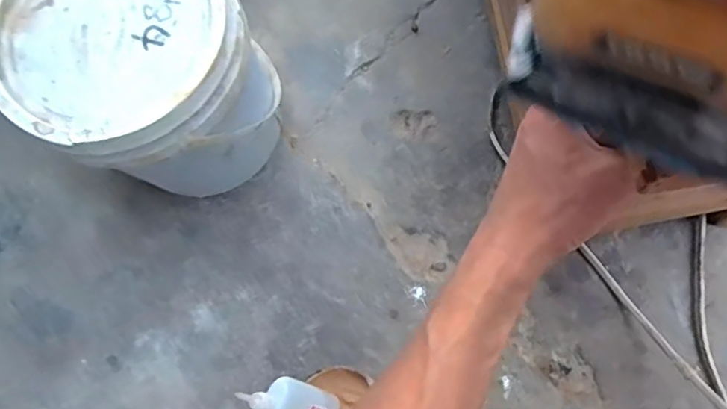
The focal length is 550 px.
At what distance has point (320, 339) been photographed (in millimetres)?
545

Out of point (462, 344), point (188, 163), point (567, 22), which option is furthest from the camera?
point (188, 163)

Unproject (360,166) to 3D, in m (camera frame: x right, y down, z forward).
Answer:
(0.000, -0.040, 0.594)

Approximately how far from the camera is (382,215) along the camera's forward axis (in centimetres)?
57.8

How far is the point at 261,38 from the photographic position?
0.645 meters

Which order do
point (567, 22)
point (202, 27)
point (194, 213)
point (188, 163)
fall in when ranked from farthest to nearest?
point (194, 213), point (188, 163), point (202, 27), point (567, 22)

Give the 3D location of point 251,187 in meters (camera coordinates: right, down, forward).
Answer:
(-0.113, -0.017, 0.593)

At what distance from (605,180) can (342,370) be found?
0.316 meters

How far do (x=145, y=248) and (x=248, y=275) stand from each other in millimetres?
109

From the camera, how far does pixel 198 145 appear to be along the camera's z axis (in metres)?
0.470

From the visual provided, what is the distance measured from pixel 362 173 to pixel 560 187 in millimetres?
326

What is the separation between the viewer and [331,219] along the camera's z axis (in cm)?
57.8

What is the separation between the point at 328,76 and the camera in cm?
62.8

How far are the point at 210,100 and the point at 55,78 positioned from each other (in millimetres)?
114

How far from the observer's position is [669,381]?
1.597 feet

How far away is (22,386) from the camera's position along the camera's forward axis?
0.572m

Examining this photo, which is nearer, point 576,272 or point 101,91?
point 101,91

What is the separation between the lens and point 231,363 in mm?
551

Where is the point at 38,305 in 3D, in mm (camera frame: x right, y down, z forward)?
(-318, 102, 593)

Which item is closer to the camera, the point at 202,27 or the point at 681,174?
the point at 681,174

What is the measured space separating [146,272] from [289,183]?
167mm

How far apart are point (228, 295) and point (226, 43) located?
0.819 ft

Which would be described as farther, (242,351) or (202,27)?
(242,351)
